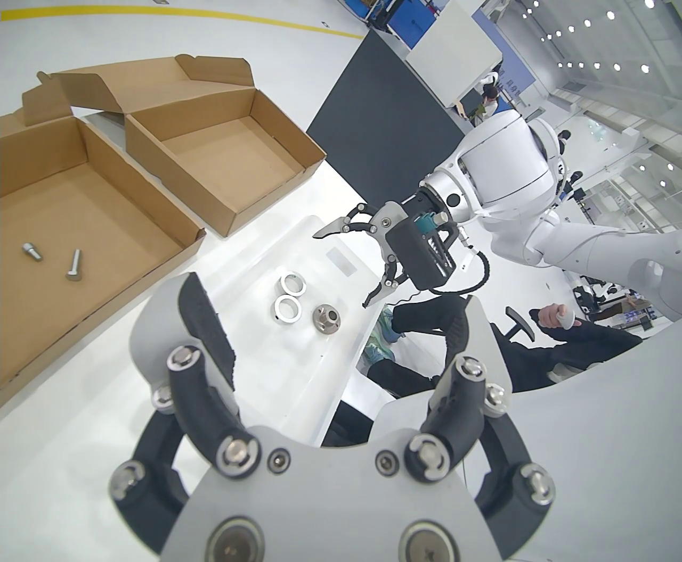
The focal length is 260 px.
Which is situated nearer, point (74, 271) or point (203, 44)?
point (74, 271)

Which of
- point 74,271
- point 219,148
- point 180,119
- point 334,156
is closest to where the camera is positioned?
point 74,271

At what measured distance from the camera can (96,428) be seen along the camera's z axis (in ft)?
0.809

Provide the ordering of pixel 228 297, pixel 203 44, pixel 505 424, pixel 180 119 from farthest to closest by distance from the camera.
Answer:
1. pixel 203 44
2. pixel 180 119
3. pixel 228 297
4. pixel 505 424

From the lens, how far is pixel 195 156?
45.8 cm

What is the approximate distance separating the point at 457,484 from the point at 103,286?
39.9 centimetres

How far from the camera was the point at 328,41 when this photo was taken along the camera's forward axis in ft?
10.614

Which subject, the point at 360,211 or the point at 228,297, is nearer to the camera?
the point at 360,211

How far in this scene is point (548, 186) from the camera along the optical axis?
27.1 cm

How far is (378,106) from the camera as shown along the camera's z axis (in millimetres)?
1002

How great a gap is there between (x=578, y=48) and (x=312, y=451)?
28.072ft

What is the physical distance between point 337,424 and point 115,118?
0.966 metres

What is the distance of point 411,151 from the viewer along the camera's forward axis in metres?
1.050

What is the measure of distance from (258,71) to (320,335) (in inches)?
97.12

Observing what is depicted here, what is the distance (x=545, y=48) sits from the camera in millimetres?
5068

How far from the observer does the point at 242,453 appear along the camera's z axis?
57 millimetres

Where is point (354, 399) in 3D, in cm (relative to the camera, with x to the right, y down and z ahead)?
(7.3, 38.0, 83.8)

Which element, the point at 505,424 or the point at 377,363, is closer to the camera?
the point at 505,424

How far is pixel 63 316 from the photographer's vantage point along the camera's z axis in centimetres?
26.7

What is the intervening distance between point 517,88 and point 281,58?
618.8 cm

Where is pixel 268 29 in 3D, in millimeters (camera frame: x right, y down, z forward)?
(-641, -2541, 2375)

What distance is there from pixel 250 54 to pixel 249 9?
84.7 centimetres

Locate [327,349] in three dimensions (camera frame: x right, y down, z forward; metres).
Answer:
(-0.008, 0.115, 0.448)
